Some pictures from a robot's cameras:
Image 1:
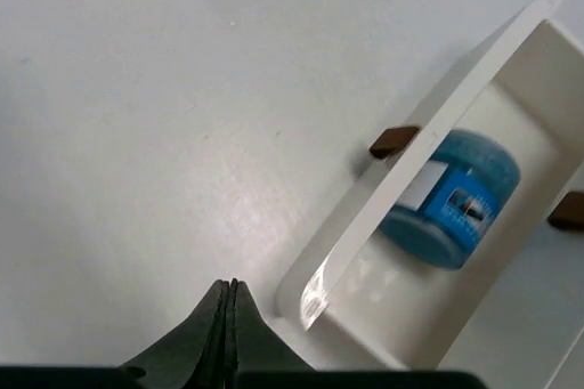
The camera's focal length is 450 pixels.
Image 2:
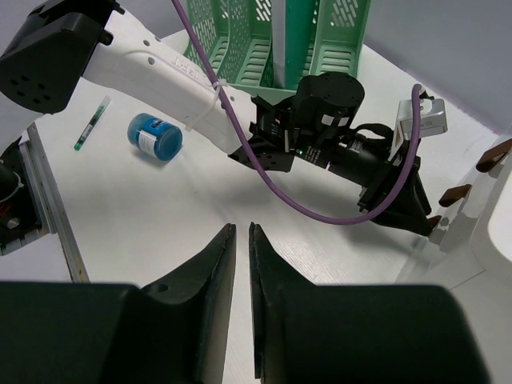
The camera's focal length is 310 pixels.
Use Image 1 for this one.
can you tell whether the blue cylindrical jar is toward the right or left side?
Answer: right
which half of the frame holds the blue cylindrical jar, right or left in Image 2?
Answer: left
